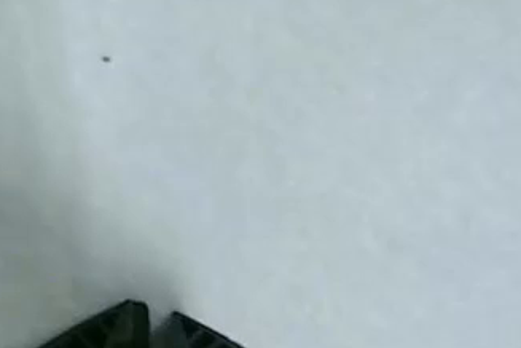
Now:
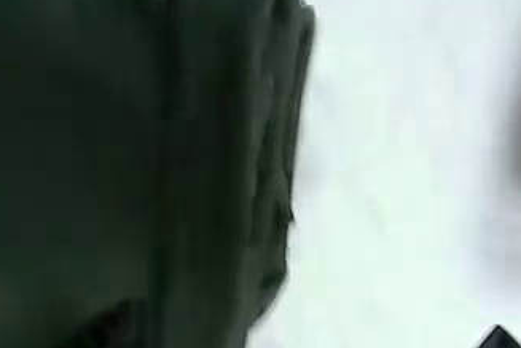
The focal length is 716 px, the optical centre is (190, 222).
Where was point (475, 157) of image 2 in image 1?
out of view
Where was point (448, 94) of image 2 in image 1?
out of view
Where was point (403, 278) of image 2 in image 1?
out of view
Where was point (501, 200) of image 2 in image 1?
out of view
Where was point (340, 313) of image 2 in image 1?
out of view
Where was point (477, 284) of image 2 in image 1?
out of view
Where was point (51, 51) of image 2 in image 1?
out of view
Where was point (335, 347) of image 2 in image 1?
out of view
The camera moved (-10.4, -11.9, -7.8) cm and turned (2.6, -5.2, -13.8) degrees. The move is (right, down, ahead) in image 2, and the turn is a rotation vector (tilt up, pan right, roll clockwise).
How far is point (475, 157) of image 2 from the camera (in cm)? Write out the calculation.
Match in image 1: out of view, so can't triangulate
Depth: about 16.0 cm
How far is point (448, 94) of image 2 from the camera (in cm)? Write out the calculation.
Match in image 1: out of view, so can't triangulate
Depth: about 15.7 cm
